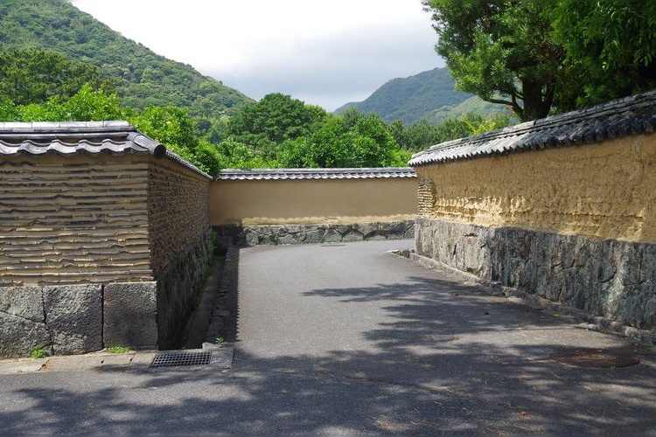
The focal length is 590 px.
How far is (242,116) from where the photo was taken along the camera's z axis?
52562 millimetres

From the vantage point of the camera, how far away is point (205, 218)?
1638 cm

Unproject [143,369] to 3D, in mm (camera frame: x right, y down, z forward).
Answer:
(-1652, 1354, 5328)

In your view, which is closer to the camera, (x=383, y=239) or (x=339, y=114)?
(x=383, y=239)

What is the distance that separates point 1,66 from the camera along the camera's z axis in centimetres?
4556

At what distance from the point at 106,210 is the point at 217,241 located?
46.1 ft

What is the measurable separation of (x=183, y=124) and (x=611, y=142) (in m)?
13.5

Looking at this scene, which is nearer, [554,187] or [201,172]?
[554,187]

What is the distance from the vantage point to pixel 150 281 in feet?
19.4

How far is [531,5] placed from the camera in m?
12.3

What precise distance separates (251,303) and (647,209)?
5550 mm

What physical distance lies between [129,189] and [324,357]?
8.32 ft

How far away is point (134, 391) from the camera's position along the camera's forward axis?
4.70 meters

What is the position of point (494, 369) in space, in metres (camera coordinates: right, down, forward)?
(1.49, 1.35, 5.32)

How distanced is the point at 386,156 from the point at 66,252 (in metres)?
23.2

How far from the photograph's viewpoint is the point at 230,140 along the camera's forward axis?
33.1 meters

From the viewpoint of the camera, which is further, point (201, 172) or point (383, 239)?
point (383, 239)

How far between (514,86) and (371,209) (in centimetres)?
857

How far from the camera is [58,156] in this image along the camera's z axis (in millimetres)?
5652

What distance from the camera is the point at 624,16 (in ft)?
22.6

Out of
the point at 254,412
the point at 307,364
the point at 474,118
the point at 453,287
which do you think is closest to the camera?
the point at 254,412

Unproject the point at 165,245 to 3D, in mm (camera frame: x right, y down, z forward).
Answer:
(-1963, 323, 7184)

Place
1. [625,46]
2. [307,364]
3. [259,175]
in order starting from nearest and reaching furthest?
[307,364], [625,46], [259,175]
